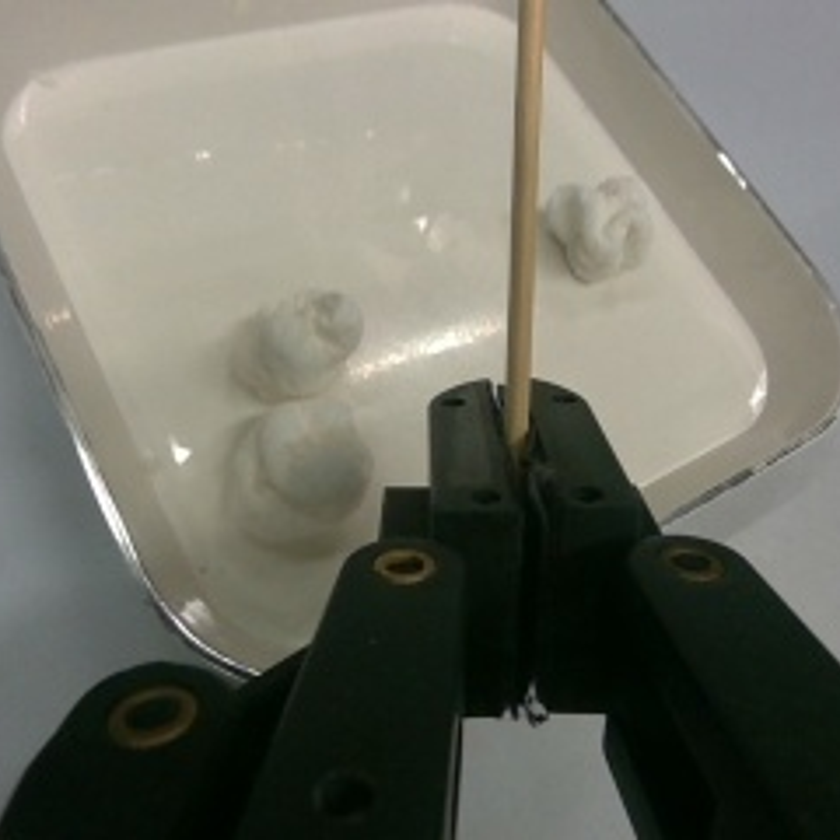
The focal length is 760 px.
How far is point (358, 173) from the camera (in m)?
0.17
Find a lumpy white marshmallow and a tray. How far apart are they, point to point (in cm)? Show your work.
Lumpy white marshmallow: at (596, 218), depth ≈ 16.3 cm
Tray: at (225, 152), depth ≈ 16.2 cm
Difference in the image plane ≈ 8.1 cm
Depth difference = 16.3 - 16.2 = 0.1 cm
Distance = sqrt(difference in the image plane^2 + depth difference^2) = sqrt(8.1^2 + 0.1^2) = 8.1 cm
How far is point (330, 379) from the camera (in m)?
0.14
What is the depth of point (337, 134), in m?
0.17
